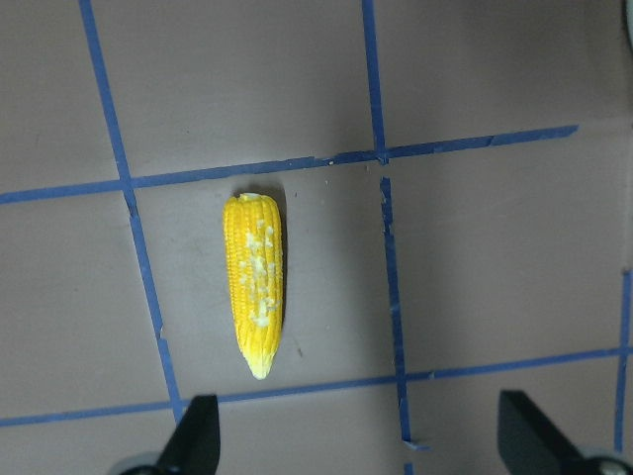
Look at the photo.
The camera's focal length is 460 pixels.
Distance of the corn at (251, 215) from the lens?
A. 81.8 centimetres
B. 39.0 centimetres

B

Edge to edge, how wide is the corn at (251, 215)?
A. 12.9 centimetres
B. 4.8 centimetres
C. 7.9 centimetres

B

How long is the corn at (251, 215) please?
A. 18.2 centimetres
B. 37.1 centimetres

A

